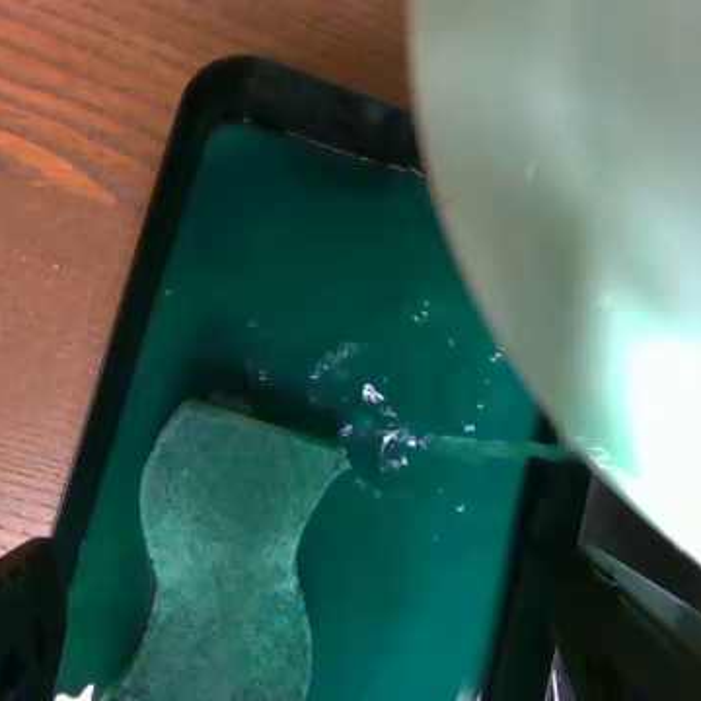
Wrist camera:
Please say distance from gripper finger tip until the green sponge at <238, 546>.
143 millimetres
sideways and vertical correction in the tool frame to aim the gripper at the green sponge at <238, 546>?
left by 25 millimetres, down by 94 millimetres
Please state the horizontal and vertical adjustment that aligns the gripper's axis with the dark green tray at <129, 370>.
left by 70 millimetres, down by 44 millimetres
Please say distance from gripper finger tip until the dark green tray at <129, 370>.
170 millimetres
